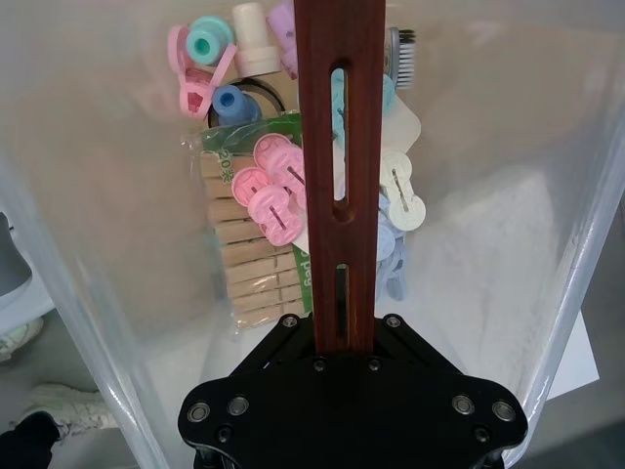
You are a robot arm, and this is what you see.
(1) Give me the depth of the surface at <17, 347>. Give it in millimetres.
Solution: about 995 mm
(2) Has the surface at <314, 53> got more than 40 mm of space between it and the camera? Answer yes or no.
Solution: yes
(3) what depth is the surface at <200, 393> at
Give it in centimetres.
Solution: about 11.4 cm
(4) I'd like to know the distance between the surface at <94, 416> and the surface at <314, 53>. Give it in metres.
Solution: about 1.308 m
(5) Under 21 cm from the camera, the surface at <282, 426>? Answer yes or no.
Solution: yes
